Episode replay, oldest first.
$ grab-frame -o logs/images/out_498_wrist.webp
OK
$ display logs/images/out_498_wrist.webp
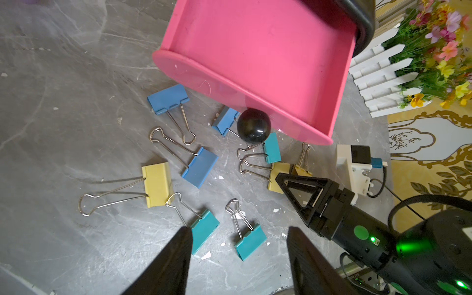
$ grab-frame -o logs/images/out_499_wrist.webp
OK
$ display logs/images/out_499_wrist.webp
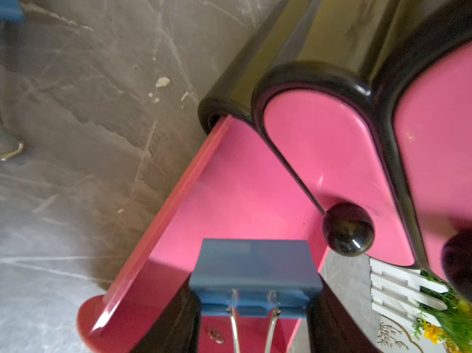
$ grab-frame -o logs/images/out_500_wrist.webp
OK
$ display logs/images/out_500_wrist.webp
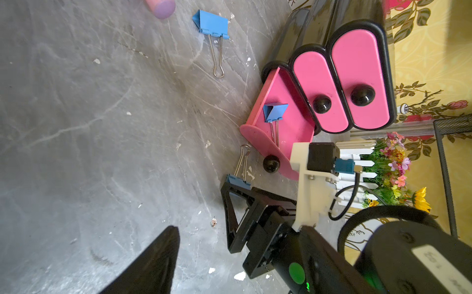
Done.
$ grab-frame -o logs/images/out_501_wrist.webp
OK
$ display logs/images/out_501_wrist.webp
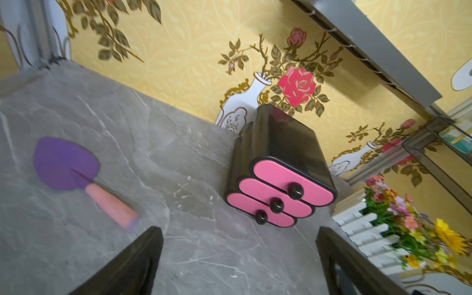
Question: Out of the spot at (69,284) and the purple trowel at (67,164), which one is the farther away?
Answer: purple trowel at (67,164)

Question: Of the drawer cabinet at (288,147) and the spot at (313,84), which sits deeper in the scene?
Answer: spot at (313,84)

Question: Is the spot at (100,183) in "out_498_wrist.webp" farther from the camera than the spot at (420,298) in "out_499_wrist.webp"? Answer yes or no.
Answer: No

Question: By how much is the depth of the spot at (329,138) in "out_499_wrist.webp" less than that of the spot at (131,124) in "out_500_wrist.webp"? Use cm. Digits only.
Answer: 8.7

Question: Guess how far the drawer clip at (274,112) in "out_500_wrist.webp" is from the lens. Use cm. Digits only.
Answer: 30.2

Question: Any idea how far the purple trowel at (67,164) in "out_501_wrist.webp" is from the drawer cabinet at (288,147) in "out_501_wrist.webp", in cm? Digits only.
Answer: 40.7

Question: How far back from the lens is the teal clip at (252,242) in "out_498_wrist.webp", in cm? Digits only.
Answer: 26.1

